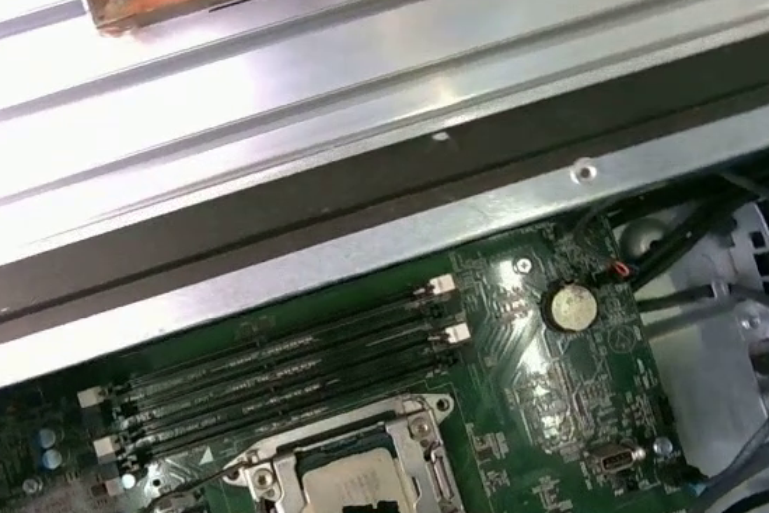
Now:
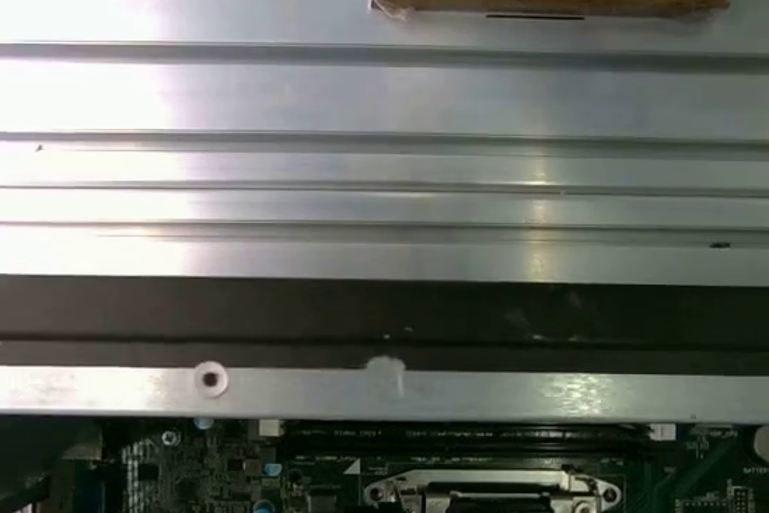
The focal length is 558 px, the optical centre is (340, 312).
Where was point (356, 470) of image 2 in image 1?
[209, 457]
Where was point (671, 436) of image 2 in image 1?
[466, 334]
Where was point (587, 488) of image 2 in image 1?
[418, 405]
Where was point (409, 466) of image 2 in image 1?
[255, 438]
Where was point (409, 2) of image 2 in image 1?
[130, 21]
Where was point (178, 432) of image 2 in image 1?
[38, 478]
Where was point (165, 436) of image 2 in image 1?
[27, 485]
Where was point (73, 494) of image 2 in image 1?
out of view
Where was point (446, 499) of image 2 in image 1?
[291, 457]
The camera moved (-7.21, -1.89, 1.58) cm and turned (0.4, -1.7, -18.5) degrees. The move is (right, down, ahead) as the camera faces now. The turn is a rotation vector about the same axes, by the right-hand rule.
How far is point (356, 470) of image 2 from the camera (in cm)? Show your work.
Match in image 1: (209, 457)
Lens distortion: small
With the camera's turn undone = (209, 457) rotated by (-0.4, 1.7, 18.5) degrees = (186, 414)
Disparity in x = 186 - 356 = -170 px
Pixels from centre = 186 - 340 = -154 px
Depth = (focal length × move right - pixels from centre × move ahead) / disparity = (558 × (-7.21) - (-154) × 1.58) / (-170) = (-4023.18 - (-243.32)) / (-170) = -3779.86 / (-170) = 22.2 cm
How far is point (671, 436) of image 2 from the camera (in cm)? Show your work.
Match in image 1: (466, 334)
Lens distortion: small
With the camera's turn undone = (466, 334) rotated by (-0.4, 1.7, 18.5) degrees = (469, 380)
Disparity in x = 469 - 671 = -202 px
Pixels from centre = 469 - 340 = 129 px
Depth = (focal length × move right - pixels from centre × move ahead) / disparity = (558 × (-7.21) - 129 × 1.58) / (-202) = (-4023.18 - 203.82) / (-202) = -4227 / (-202) = 20.9 cm
